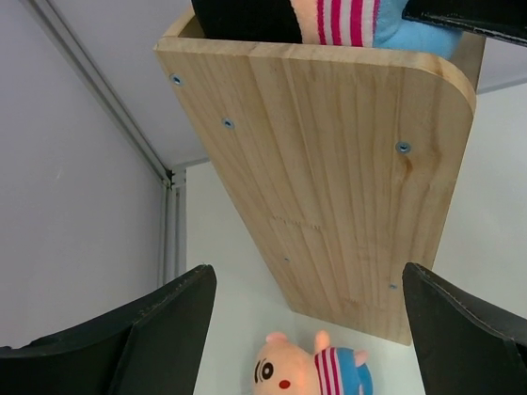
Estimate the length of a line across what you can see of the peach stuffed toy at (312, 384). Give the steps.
True size ≈ 16.2 cm
Edges: (253, 386), (371, 384)
Size in the image = √((371 - 253)² + (386 - 384)²) = 118 px
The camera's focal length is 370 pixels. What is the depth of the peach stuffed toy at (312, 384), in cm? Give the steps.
Distance from the camera = focal length × true size / size in the image = 370 × 16.2 / 118 = 50.8 cm
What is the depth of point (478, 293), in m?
0.593
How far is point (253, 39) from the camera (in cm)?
23.0
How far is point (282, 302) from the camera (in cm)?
64.4
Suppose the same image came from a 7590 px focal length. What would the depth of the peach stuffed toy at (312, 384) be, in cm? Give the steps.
Distance from the camera = focal length × true size / size in the image = 7590 × 16.2 / 118 = 1042.0 cm
